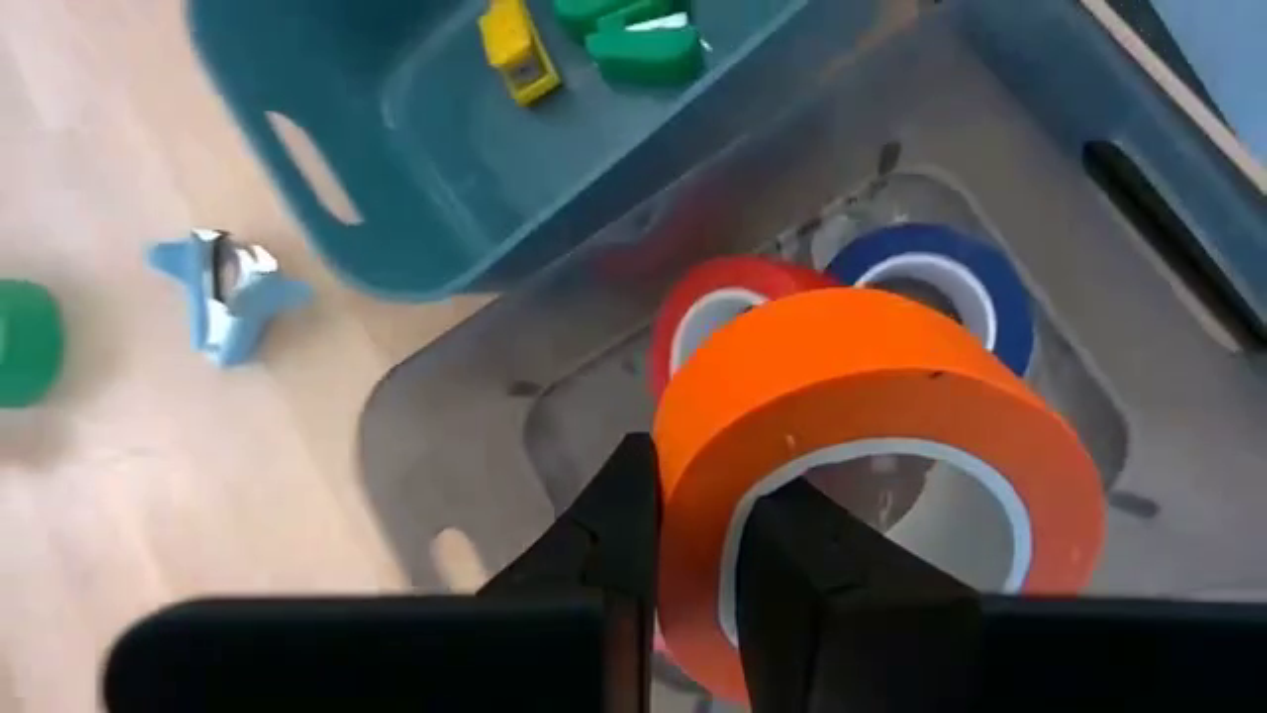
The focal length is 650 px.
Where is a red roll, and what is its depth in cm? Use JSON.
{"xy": [737, 284], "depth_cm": 18.3}
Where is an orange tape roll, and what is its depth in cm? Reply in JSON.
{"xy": [842, 375], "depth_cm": 7.7}
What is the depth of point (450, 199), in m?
0.25
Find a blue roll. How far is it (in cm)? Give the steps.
Pixel: (925, 254)
Edges: (864, 236), (1034, 325)
Span in the image = sqrt((1034 - 864)^2 + (325 - 236)^2) = 192 px
Actual span: about 5.2 cm
Depth = focal length * actual span / span in the image = 650 * 5.2 / 192 = 17.6 cm
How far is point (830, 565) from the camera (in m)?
0.06
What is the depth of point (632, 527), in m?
0.07
